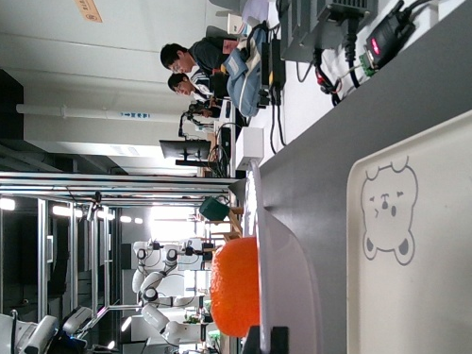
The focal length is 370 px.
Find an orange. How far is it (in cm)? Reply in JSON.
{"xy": [233, 286], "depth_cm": 21.7}
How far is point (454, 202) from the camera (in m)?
0.27
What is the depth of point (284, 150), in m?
0.83
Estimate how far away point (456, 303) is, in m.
0.27
